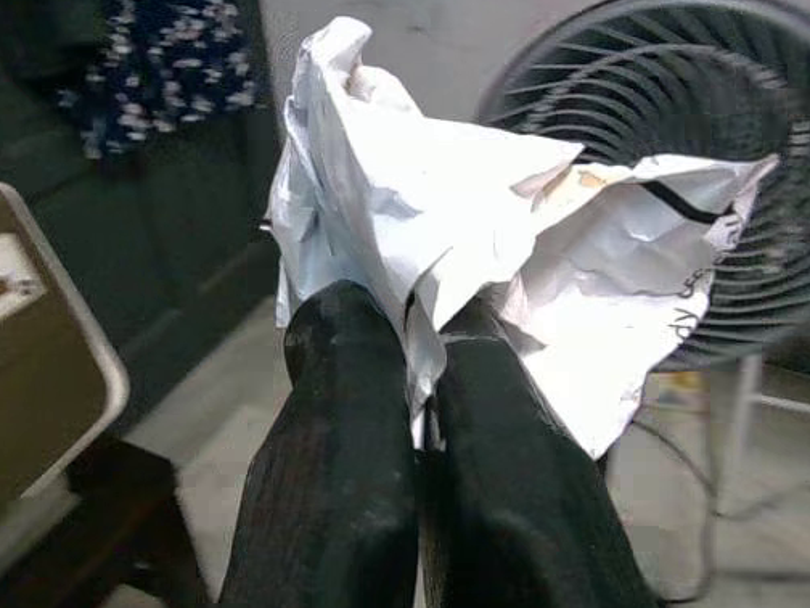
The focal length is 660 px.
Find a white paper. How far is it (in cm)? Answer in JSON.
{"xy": [423, 209], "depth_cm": 7.7}
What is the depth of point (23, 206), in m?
0.480
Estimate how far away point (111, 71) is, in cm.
101.6
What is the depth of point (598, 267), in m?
0.105
